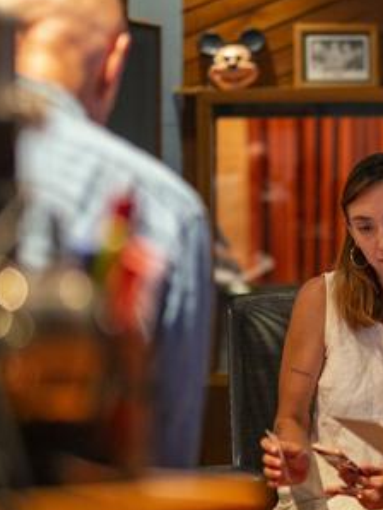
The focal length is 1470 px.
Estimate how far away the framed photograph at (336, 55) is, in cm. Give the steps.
Endpoints: (293, 55), (379, 55)
Real span ≈ 38.4 cm
Span in the image = 379 - 293 = 86 px
Distance = focal length × real span / span in the image = 1470 × 38.4 / 86 = 656.4 cm
